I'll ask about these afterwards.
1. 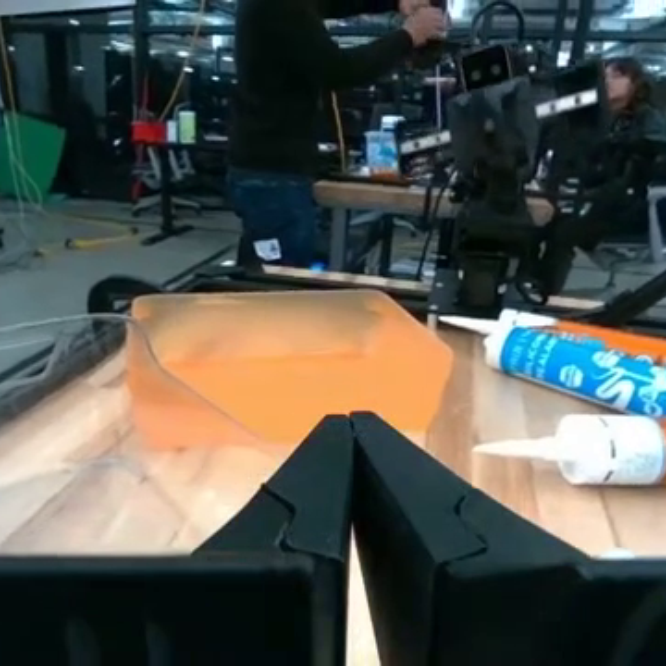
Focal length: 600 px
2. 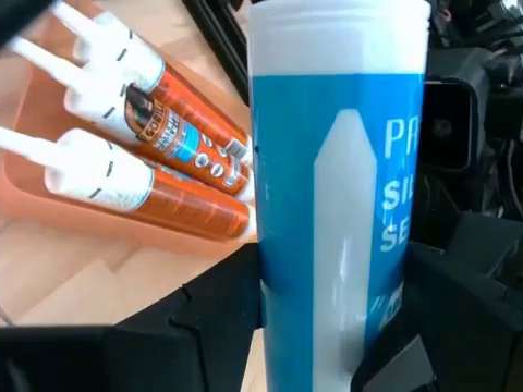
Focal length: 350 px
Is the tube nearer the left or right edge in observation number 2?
left
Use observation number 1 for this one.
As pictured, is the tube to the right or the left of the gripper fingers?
right
